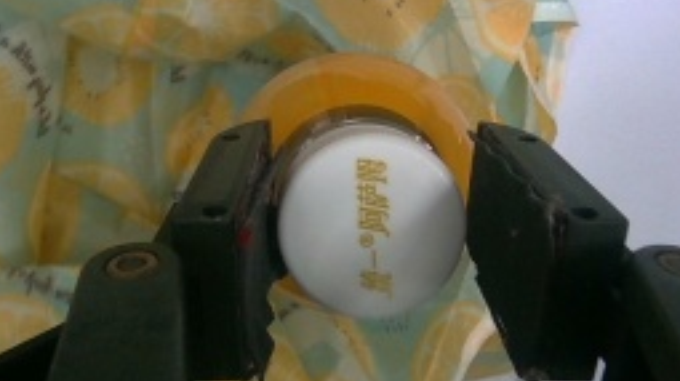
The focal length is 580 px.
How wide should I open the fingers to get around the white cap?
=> Roughly 29 mm
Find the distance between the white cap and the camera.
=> Roughly 92 mm
